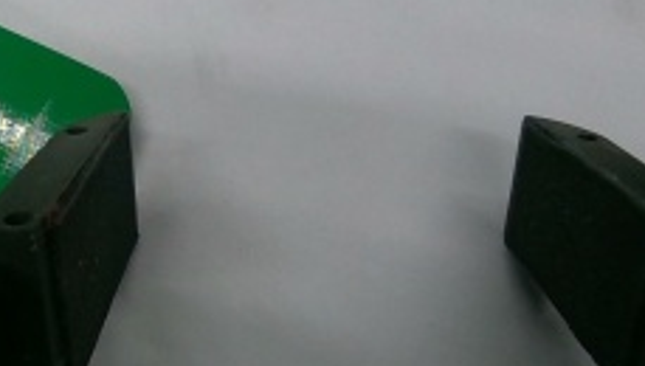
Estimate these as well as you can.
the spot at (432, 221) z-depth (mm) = 109
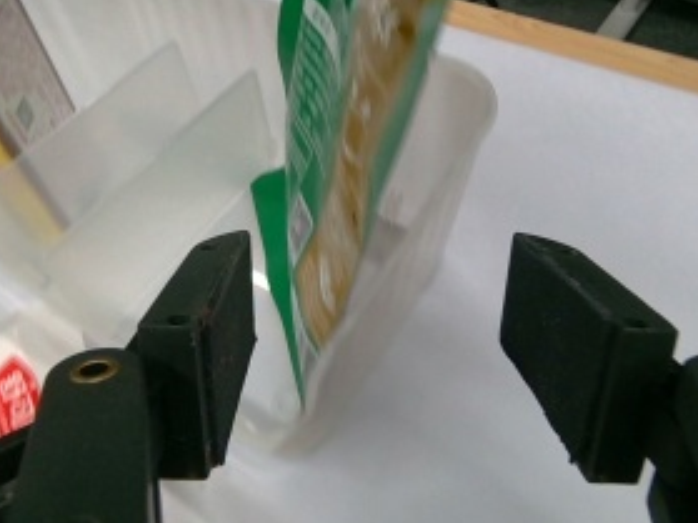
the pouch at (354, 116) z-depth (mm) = 126
